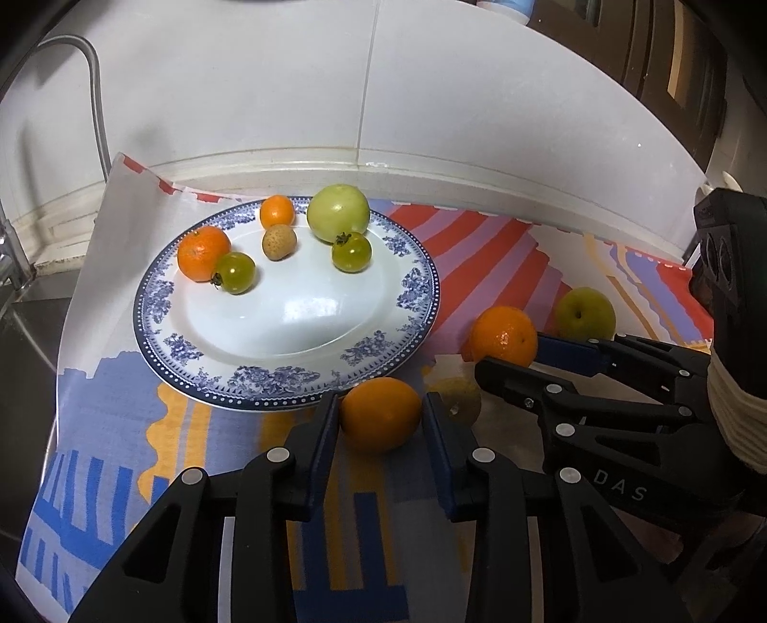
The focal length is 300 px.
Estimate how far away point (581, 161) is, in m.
0.264
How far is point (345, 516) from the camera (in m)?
0.106
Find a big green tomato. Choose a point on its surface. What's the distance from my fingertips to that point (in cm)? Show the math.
Where the fingertips would meet: pixel (379, 402), depth ≈ 13.1 cm
Big green tomato: pixel (339, 208), depth ≈ 20.4 cm
Forward = object depth - fingertip depth = 20.4 - 13.1 = 7.3 cm
Right of the fingertips ≈ -3.0 cm
Down from the fingertips ≈ -12.1 cm
Total distance = √(forward² + right² + down²) = √(7.3² + (-3.0)² + (-12.1)²) = 14.4 cm
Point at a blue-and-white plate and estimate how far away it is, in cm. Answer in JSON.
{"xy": [312, 327], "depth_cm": 17.1}
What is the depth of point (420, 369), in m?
0.164
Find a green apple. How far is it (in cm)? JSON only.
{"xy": [584, 312], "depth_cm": 16.7}
